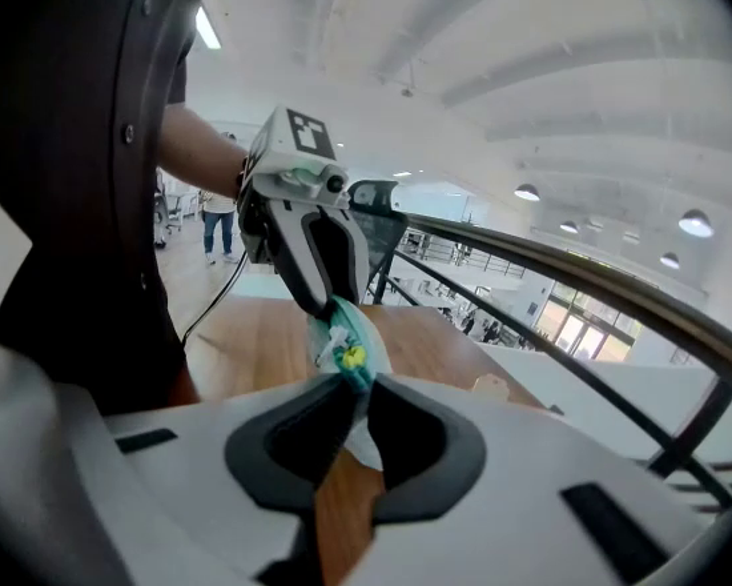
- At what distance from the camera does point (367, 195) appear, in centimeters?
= 95.9
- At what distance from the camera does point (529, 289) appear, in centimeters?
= 593.2
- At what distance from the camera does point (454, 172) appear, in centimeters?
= 414.7
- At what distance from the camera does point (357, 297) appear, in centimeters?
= 16.0
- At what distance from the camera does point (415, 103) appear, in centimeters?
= 299.3
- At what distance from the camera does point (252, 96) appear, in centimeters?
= 226.6
